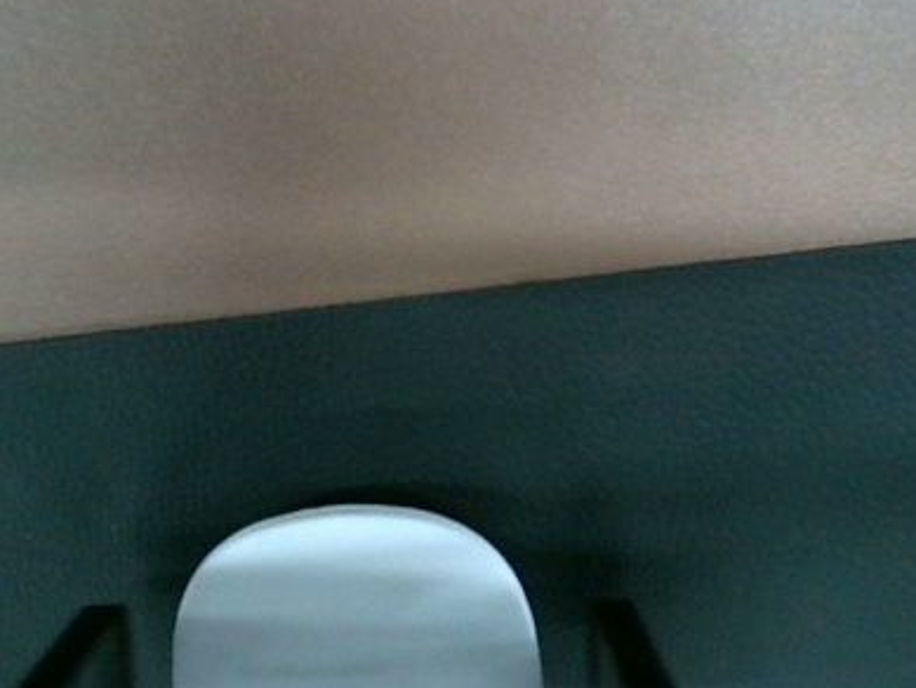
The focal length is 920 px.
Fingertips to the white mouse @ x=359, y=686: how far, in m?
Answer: 0.012 m
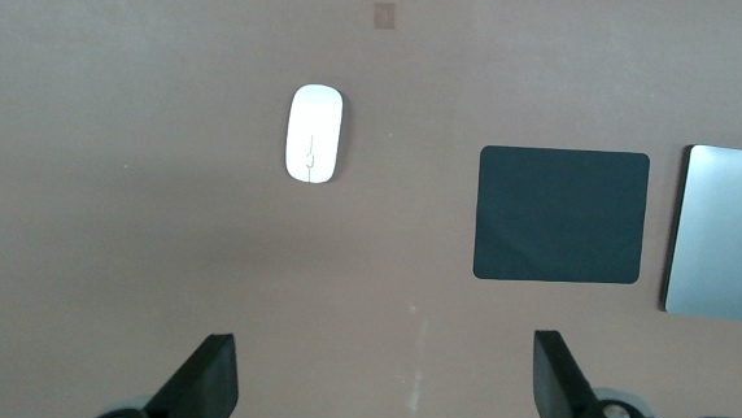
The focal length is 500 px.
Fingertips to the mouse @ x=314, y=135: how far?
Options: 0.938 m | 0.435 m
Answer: 0.435 m
